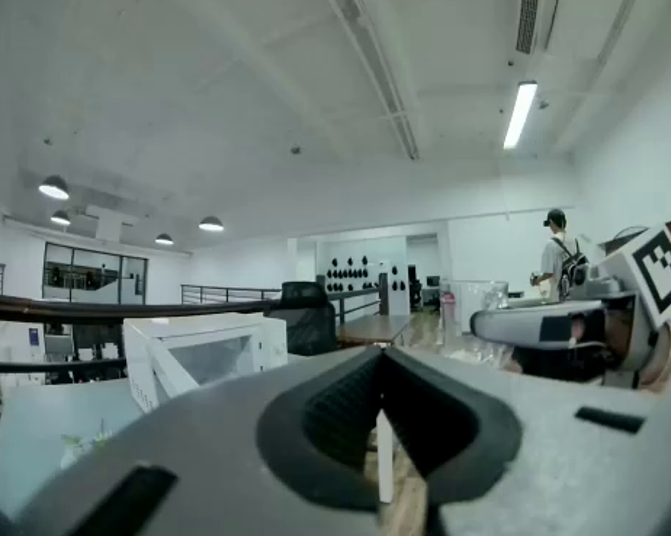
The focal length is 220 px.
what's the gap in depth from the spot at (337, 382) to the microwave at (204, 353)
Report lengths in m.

0.69 m

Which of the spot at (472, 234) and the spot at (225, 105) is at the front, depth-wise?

the spot at (225, 105)

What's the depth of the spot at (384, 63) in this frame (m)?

1.63 m

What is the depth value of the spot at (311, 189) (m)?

4.24 m

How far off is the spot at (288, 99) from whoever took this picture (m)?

2.36 m

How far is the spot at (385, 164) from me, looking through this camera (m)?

3.62 m

